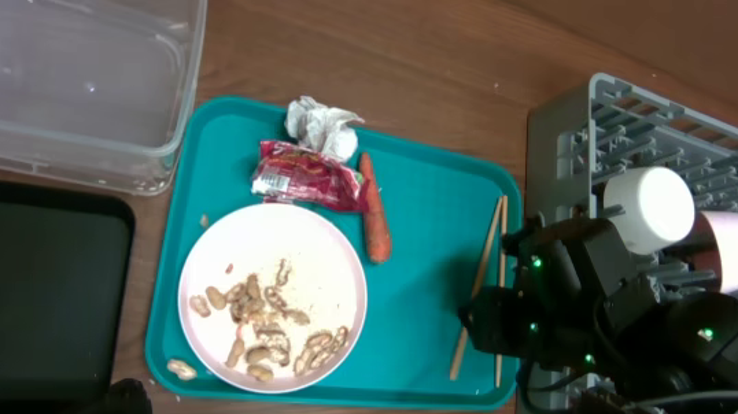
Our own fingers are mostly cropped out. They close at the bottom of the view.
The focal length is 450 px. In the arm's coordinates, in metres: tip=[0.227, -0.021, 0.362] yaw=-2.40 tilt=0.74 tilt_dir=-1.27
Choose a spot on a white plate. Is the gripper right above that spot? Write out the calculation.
White plate: at (266, 233)
Spot straight below the gripper: (223, 350)
Error right in the image ≈ 0.034 m
Error up in the image ≈ 0.118 m
Image right, in the arm's axes = (cos(yaw), sin(yaw)) = (cos(-2.40), sin(-2.40)) = (-0.737, -0.675)
Image up, in the arm's axes = (-sin(yaw), cos(yaw)) = (0.675, -0.737)
Move = error right × image right + error up × image up = 0.034 × (-0.737, -0.675) + 0.118 × (0.675, -0.737) = (0.055, -0.110) m
Goal = tip + move = (0.227, -0.021) + (0.055, -0.110) = (0.282, -0.131) m
Distance to move = √(0.055² + (-0.110)²) = 0.123 m
Lined up (within 0.02 m)? 0.123 ≥ 0.02, so no
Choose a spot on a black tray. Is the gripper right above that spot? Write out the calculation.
Black tray: at (25, 243)
Spot straight below the gripper: (223, 350)
Error right in the image ≈ -0.175 m
Error up in the image ≈ 0.091 m
Image right, in the arm's axes = (cos(yaw), sin(yaw)) = (cos(-2.40), sin(-2.40)) = (-0.737, -0.675)
Image up, in the arm's axes = (-sin(yaw), cos(yaw)) = (0.675, -0.737)
Move = error right × image right + error up × image up = -0.175 × (-0.737, -0.675) + 0.091 × (0.675, -0.737) = (0.190, 0.051) m
Goal = tip + move = (0.227, -0.021) + (0.190, 0.051) = (0.417, 0.030) m
Distance to move = √(0.190² + 0.051²) = 0.197 m
Lined up (within 0.02 m)? 0.197 ≥ 0.02, so no
